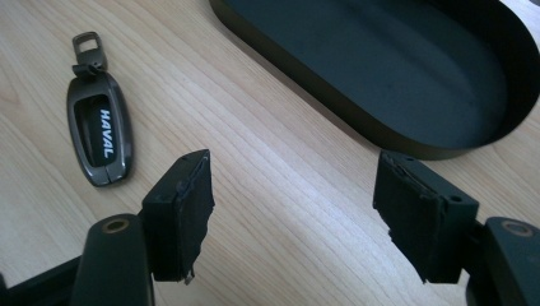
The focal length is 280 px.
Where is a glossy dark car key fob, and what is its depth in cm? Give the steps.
Pixel: (99, 126)
Opposite edges: (68, 115), (123, 102)
Size in the image = sqrt((123 - 68)**2 + (115 - 102)**2) = 57 px
True size ~ 3.9 cm
Distance from the camera = focal length * true size / size in the image = 280 * 3.9 / 57 = 19.2 cm
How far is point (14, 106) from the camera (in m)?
0.216
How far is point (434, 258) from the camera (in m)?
0.069
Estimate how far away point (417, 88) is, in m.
0.226
